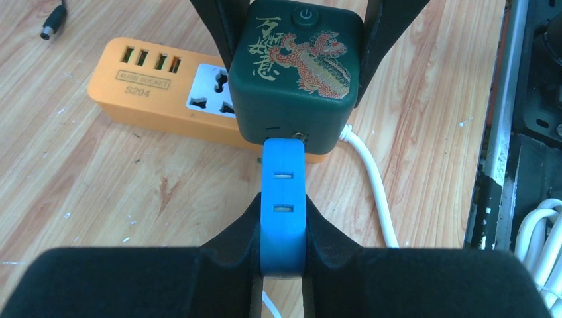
Query: How far away from the viewer does the spot at (95,14) sit? Use a full sentence.
Result: The depth of the spot at (95,14) is 226 millimetres.
Query: How far away does the spot at (44,167) sit from the point where this was shot? Use a full sentence.
Result: The distance from the camera to the spot at (44,167) is 185 millimetres.
Query: Could you tell me how far apart the spot at (204,70) and the spot at (288,32) really are? Use a full sentence.
Result: As the crow flies, the spot at (204,70) to the spot at (288,32) is 80 millimetres.
Query: Checking: how far is the spot at (37,251) from my camera right now? Use a full sentence.
Result: In camera coordinates, the spot at (37,251) has a depth of 169 millimetres.
Query: Is the spot at (107,120) nearer to the point the photo was taken from than the spot at (288,32)?
Result: nope
